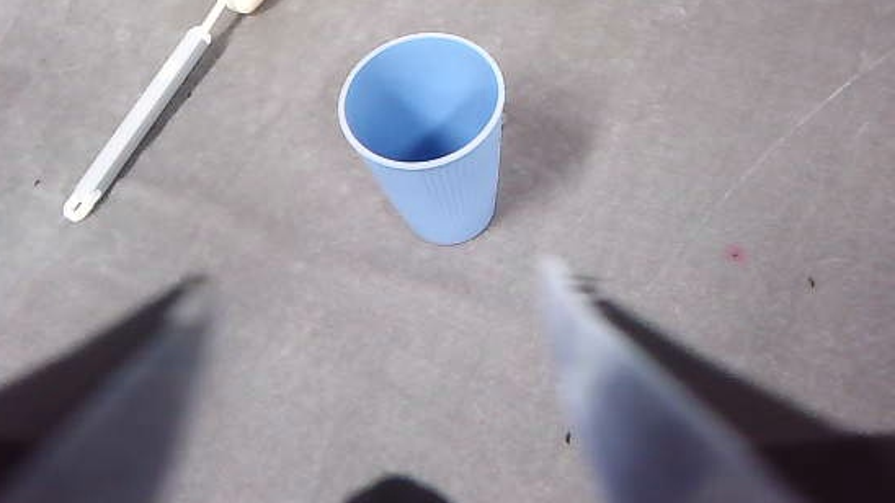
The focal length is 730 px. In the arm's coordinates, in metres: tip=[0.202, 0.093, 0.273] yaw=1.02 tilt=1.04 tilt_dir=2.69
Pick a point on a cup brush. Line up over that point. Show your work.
Cup brush: pixel (178, 79)
Spot straight below the gripper: below the image
Gap right in the image ≈ -0.190 m
Gap up in the image ≈ 0.303 m
Image right, in the arm's axes = (cos(yaw), sin(yaw)) = (cos(1.02), sin(1.02)) = (0.523, 0.852)
Image up, in the arm's axes = (-sin(yaw), cos(yaw)) = (-0.852, 0.523)
Move = gap right × image right + gap up × image up = -0.190 × (0.523, 0.852) + 0.303 × (-0.852, 0.523) = (-0.358, -0.003) m
Goal = tip + move = (0.202, 0.093) + (-0.358, -0.003) = (-0.156, 0.090) m
Length of the move = √((-0.358)² + (-0.003)²) = 0.358 m
Lined up before moving (within 0.02 m)? 0.358 ≥ 0.02, so no
